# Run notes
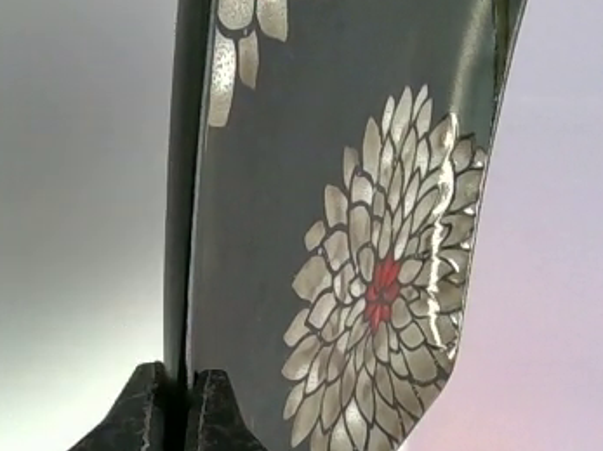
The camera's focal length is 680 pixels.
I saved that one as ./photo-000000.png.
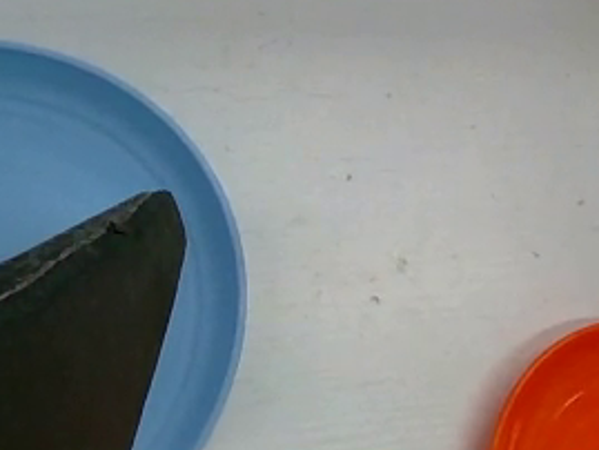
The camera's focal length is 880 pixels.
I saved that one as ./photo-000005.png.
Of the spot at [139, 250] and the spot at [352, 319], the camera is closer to the spot at [139, 250].
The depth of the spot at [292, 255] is thirty-eight centimetres.
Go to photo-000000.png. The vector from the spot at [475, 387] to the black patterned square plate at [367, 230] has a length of sixty-three centimetres.
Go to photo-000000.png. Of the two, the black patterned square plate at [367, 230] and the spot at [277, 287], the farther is the black patterned square plate at [367, 230].
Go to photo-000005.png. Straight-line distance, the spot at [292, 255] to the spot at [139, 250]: twenty-four centimetres.
